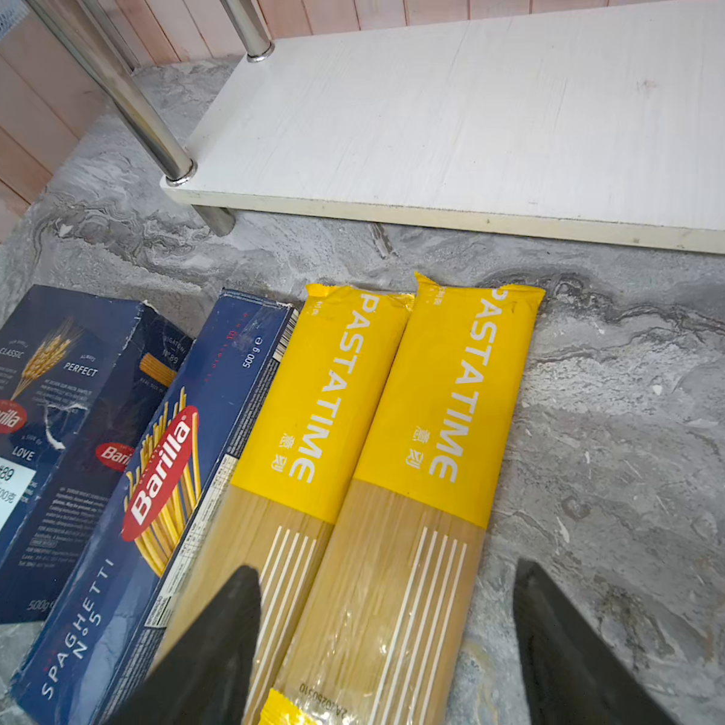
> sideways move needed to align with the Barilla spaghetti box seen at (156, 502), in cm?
left by 14.6 centimetres
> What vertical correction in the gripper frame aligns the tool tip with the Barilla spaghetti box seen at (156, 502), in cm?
down by 10.2 centimetres
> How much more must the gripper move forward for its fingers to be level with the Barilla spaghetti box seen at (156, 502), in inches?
approx. 5.0 inches
